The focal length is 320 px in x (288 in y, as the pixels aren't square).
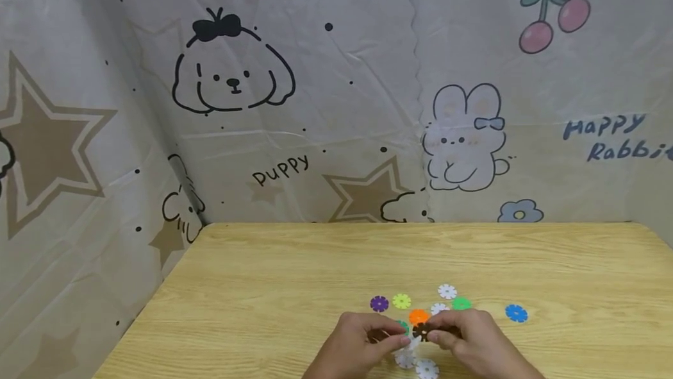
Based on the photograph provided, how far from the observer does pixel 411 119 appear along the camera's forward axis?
0.585 metres

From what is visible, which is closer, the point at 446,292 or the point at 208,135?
the point at 446,292

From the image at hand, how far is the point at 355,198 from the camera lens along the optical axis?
2.331 feet

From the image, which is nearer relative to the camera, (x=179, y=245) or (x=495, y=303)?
(x=495, y=303)

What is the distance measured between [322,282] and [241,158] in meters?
0.338

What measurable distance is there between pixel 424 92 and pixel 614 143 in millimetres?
368

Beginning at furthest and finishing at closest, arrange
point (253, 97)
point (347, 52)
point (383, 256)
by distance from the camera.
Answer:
point (383, 256) > point (253, 97) > point (347, 52)

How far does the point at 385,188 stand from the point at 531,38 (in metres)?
0.391

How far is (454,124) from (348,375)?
1.574 ft

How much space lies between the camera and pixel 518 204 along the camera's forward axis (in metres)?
0.671

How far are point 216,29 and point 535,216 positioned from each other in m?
0.751

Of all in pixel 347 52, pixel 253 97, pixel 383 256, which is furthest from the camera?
pixel 383 256

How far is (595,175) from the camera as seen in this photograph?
0.598 meters

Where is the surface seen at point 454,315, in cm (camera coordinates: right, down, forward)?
(15.0, 17.7, 40.4)

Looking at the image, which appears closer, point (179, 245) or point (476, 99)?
point (476, 99)

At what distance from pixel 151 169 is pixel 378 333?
1.695 ft

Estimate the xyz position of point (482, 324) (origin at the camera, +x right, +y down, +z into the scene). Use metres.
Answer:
(0.174, 0.179, 0.380)

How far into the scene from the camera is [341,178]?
0.676 meters

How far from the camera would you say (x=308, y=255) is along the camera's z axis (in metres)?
0.688

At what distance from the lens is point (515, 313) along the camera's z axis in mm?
519

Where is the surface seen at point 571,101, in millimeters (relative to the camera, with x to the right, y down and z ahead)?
(404, -168, 520)

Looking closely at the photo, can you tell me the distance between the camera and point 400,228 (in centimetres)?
72.3

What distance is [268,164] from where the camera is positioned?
0.696 meters
